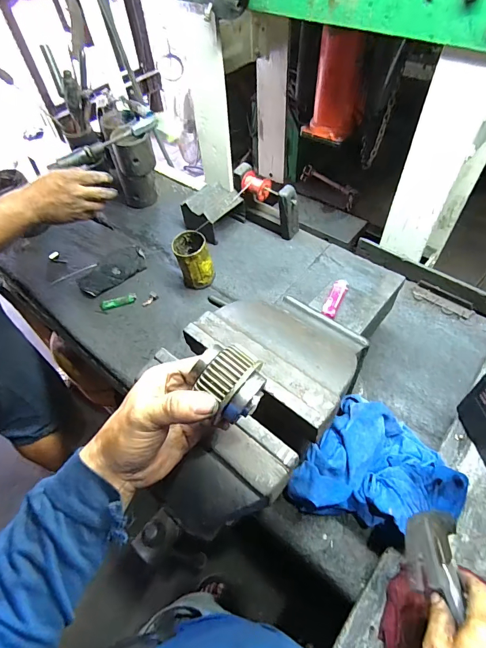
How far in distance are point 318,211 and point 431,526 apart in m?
1.034

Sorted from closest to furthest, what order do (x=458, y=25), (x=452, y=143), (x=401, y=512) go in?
(x=401, y=512), (x=458, y=25), (x=452, y=143)

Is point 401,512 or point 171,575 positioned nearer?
point 401,512

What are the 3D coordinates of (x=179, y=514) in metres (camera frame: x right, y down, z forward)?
(-0.068, 0.205, 0.389)

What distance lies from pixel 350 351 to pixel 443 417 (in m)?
0.298

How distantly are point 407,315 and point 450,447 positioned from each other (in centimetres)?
29.2

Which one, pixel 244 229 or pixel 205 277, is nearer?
pixel 205 277

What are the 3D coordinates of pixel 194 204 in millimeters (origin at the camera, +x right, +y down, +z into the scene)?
(-121, -303, 911)

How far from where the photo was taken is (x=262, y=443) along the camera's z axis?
0.353 meters

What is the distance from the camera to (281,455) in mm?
347

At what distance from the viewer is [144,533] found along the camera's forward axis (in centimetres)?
43.9

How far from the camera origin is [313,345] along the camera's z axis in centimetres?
44.9

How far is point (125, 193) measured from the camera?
1.028 m

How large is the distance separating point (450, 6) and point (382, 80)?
414 millimetres

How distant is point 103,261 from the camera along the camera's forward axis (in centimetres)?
95.0

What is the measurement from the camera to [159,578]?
121.7 centimetres

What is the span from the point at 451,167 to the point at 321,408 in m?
0.646

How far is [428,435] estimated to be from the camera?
62.0 centimetres

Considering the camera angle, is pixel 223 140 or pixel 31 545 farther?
pixel 223 140

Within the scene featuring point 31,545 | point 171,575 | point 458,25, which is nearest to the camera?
point 31,545

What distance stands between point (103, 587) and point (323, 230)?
1382 millimetres

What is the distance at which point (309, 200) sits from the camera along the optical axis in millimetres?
1299

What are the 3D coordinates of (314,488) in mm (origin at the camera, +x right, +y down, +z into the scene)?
(97, 224, 489)
